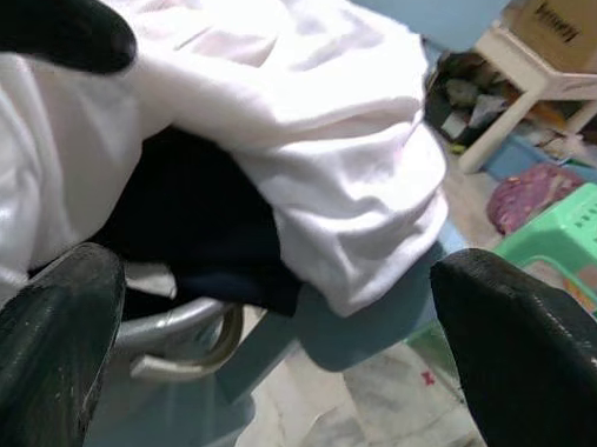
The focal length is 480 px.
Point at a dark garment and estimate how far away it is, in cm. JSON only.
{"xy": [191, 214], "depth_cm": 29.1}
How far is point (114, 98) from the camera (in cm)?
22.6
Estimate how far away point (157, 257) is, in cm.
29.1
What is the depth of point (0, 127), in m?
0.209
